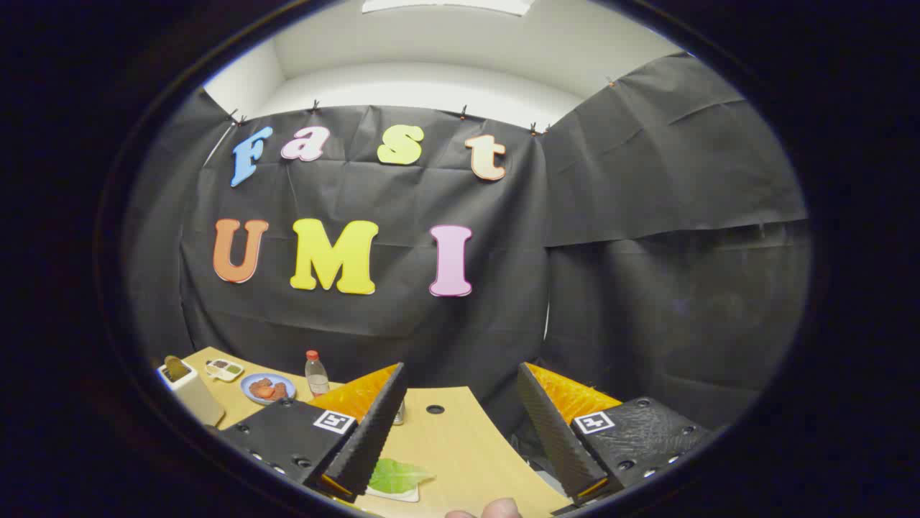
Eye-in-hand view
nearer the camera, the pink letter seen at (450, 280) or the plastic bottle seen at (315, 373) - The plastic bottle
